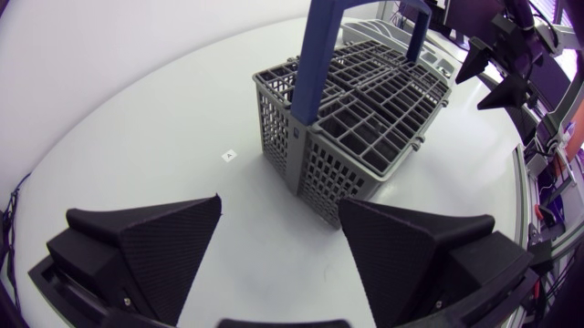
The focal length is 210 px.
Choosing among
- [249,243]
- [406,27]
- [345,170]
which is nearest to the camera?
[345,170]

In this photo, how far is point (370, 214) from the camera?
7.2cm

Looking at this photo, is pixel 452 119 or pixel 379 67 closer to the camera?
pixel 379 67

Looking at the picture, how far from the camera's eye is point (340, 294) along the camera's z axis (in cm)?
16.7

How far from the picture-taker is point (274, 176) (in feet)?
0.843

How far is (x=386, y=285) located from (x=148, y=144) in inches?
13.65

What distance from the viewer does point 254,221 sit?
218mm

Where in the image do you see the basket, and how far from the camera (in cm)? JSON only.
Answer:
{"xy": [366, 118], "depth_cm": 15.1}

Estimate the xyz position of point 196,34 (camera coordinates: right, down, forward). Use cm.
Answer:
(-24.5, -32.3, 48.3)

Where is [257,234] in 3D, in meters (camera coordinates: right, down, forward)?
(-0.028, 0.093, 0.209)

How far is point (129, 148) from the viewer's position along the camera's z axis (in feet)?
0.906

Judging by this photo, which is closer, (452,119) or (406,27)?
(452,119)

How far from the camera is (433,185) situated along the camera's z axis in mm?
248

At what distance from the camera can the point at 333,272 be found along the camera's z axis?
183mm

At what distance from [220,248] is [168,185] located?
0.112 m

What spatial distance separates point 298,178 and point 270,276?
107 millimetres

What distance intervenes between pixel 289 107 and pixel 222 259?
16.7 centimetres

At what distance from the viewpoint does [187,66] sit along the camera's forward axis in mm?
440
